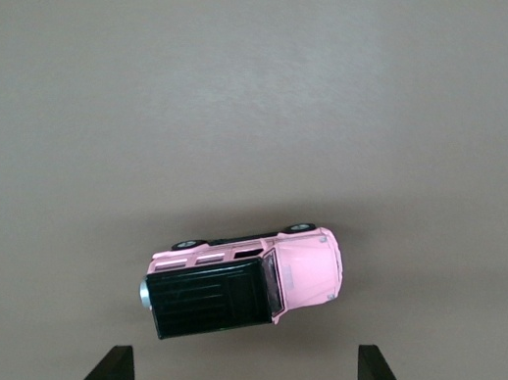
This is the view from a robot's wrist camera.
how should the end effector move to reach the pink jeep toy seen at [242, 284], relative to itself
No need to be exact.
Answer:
The hand-frame displacement from the fingertips to the pink jeep toy seen at [242, 284] is 1 cm left, 1 cm up and 6 cm forward.
